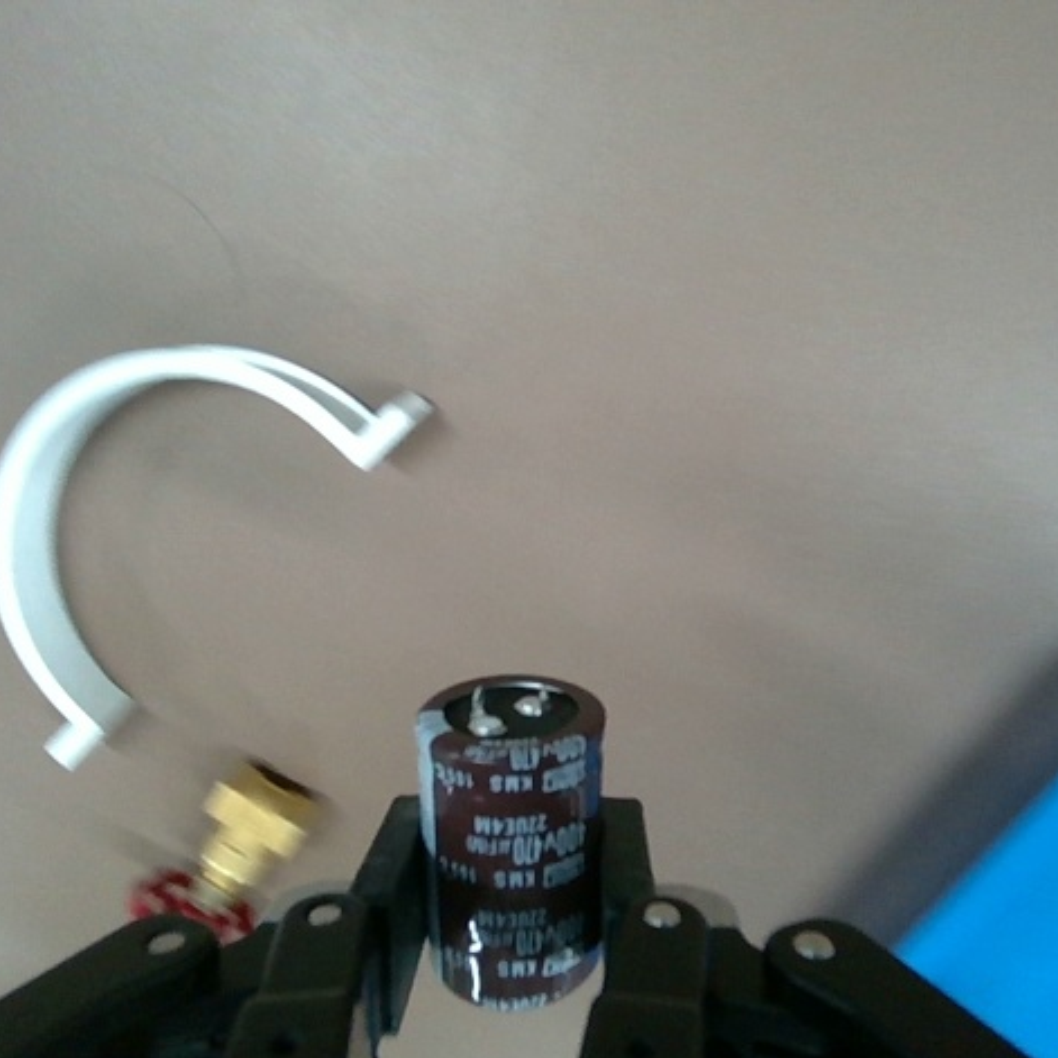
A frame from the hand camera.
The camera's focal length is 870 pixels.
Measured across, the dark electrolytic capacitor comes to 27 mm.
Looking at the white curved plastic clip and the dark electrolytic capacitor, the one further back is the white curved plastic clip.
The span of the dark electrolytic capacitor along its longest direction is 52 mm.
